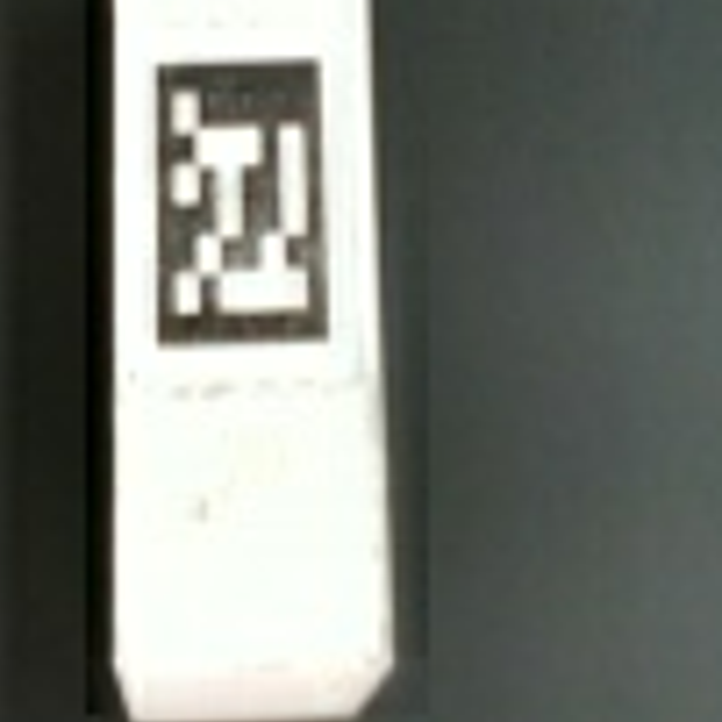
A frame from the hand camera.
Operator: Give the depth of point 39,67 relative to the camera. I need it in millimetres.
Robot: 160mm
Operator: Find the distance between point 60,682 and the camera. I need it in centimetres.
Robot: 14.7cm
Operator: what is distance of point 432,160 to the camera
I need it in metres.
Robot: 0.166m
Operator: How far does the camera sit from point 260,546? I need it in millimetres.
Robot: 122mm
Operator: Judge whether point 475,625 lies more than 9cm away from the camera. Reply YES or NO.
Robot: YES
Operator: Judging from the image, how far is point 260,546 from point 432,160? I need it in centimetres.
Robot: 5.6cm
